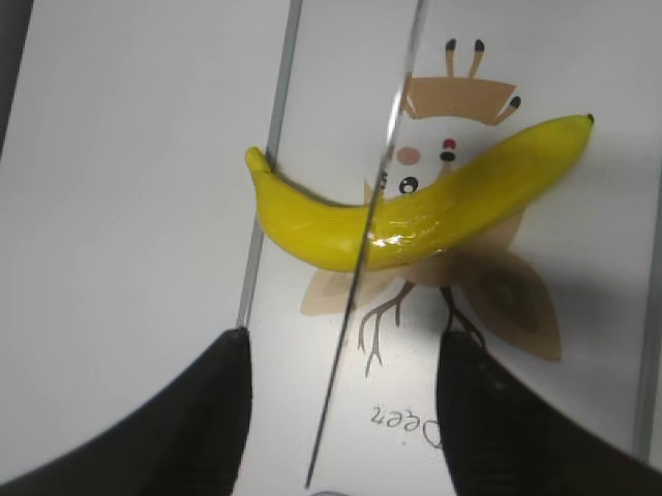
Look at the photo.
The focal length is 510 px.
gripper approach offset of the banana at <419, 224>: 132 millimeters.
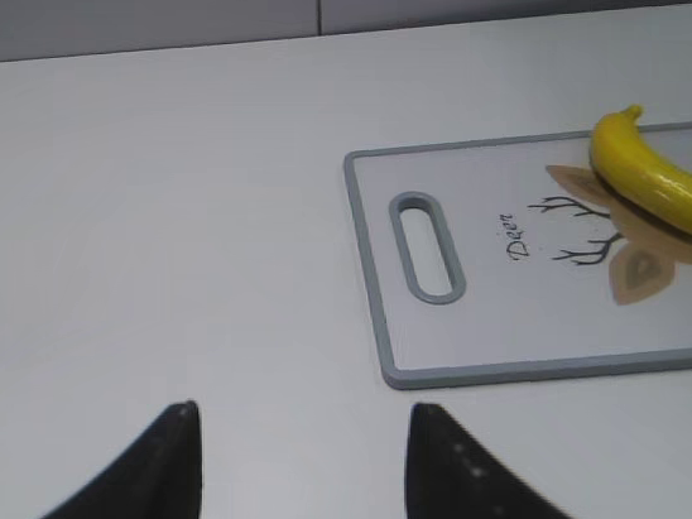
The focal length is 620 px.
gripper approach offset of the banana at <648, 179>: 332 millimeters.
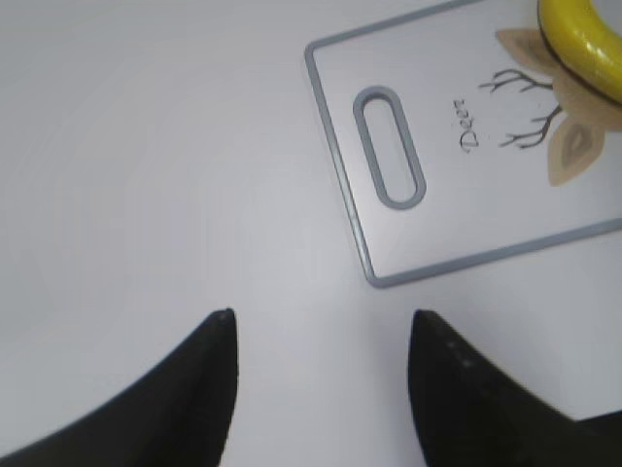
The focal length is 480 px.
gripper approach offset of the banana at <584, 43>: 278 millimeters.
